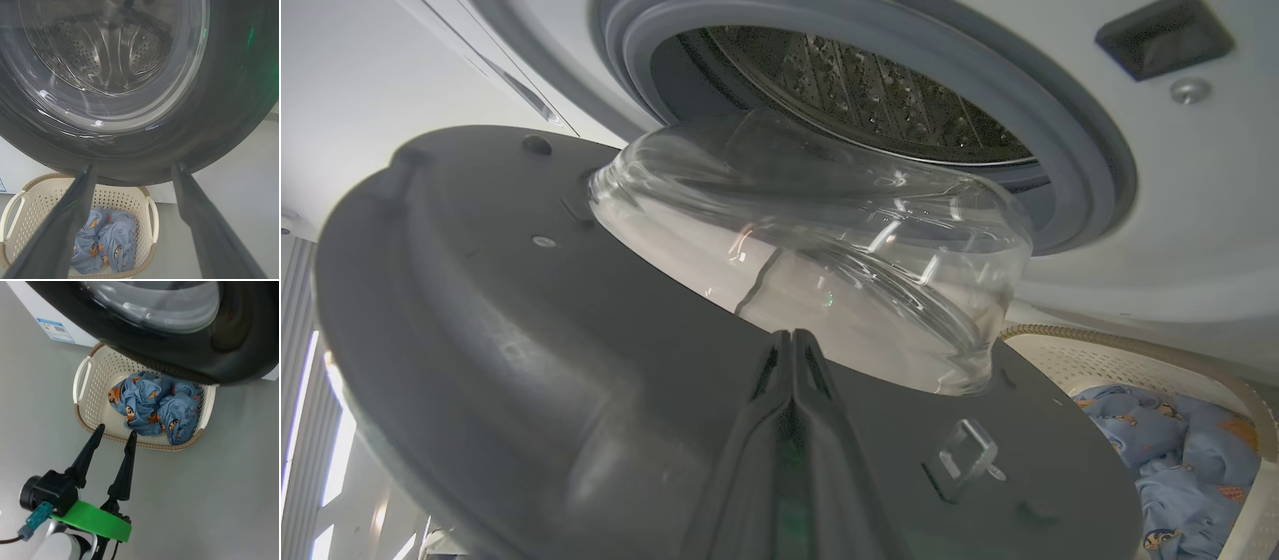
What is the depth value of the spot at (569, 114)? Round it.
0.36 metres.

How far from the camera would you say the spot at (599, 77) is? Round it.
0.28 metres.

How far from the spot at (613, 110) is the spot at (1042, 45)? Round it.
0.34 metres.

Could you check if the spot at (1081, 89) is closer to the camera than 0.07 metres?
No.

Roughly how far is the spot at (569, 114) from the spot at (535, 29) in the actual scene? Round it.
0.13 metres.

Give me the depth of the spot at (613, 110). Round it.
0.35 metres.

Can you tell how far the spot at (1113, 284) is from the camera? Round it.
0.28 metres.

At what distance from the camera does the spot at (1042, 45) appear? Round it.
0.10 metres.

